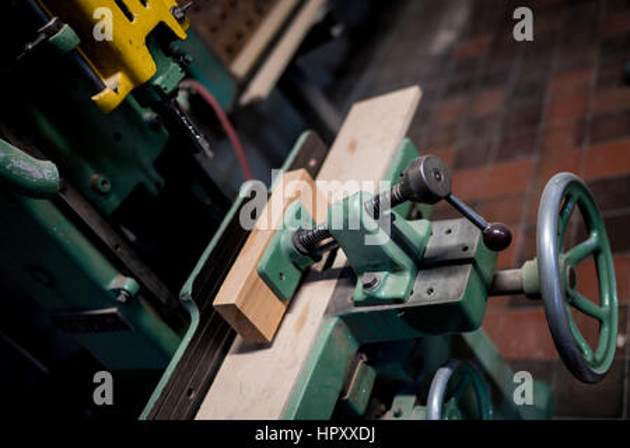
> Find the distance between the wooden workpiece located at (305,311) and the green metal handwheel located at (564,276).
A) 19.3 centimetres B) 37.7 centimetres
B) 37.7 centimetres
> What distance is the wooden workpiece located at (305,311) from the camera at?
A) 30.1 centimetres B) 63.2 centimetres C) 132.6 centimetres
C) 132.6 centimetres
